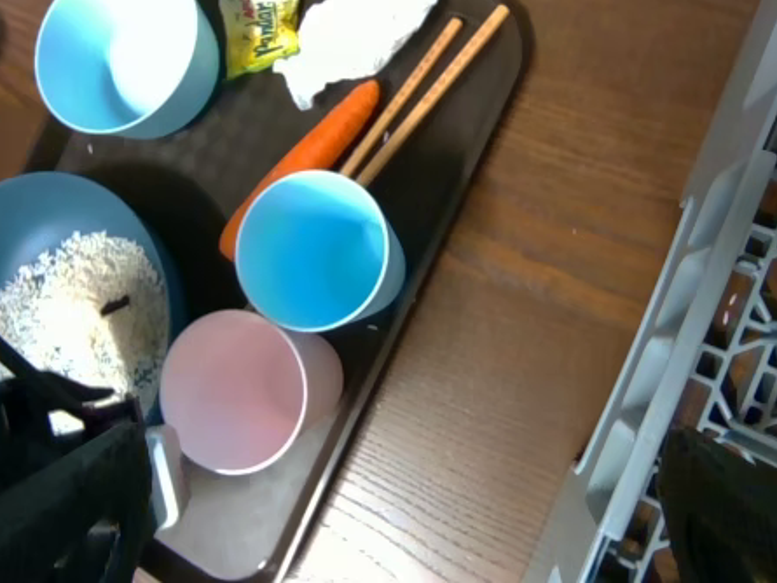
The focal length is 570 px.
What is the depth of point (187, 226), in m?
0.38
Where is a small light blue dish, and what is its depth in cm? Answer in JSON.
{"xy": [16, 222], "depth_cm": 38.0}
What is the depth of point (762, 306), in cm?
28.2
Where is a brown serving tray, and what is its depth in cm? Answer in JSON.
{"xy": [182, 175], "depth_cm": 38.2}
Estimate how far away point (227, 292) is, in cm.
36.4
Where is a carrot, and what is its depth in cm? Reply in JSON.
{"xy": [334, 135], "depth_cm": 34.0}
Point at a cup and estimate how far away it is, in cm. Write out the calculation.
Position in the image: (128, 51)
Endpoints: (37, 46), (217, 46)
Apparent size = 217 − 37 = 180 px
True size ≈ 11.7 cm
Distance = focal length × true size ÷ apparent size = 570 × 11.7 ÷ 180 = 37.0 cm
